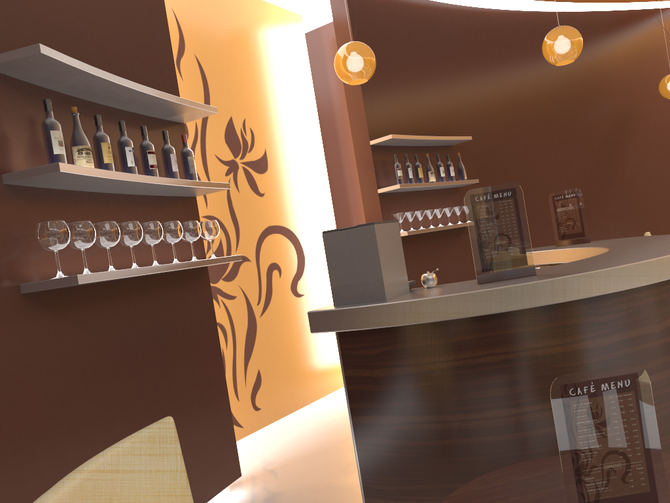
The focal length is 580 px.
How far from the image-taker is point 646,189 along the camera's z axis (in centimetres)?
744

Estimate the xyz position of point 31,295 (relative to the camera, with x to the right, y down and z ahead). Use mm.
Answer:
(-1175, 171, 2244)

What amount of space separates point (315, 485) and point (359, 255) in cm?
164

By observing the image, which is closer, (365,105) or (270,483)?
(270,483)

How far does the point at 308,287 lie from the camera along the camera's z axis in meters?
5.50

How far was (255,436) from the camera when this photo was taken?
4.58m

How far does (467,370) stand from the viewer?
7.71 feet

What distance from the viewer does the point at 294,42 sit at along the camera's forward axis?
584cm

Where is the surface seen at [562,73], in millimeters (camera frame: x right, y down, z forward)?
(2779, -2179, 7091)

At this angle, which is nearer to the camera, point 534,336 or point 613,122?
point 534,336

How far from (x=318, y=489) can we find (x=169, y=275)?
58.8 inches

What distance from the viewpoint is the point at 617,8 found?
7.61 meters

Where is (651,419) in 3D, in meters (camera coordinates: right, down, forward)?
(0.66, 0.35, 1.20)

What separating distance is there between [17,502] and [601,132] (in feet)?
23.8

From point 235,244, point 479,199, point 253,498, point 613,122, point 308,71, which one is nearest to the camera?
point 479,199

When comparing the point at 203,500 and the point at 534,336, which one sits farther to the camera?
the point at 203,500

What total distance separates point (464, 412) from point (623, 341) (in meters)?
0.72

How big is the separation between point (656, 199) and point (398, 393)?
21.3ft

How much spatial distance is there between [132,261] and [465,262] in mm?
3977

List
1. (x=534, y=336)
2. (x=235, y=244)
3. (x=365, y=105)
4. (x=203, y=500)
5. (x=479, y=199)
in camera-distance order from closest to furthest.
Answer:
(x=534, y=336)
(x=479, y=199)
(x=203, y=500)
(x=235, y=244)
(x=365, y=105)

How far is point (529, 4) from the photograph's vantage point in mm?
6941

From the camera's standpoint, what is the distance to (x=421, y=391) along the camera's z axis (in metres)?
2.40

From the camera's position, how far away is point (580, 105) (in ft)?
23.5
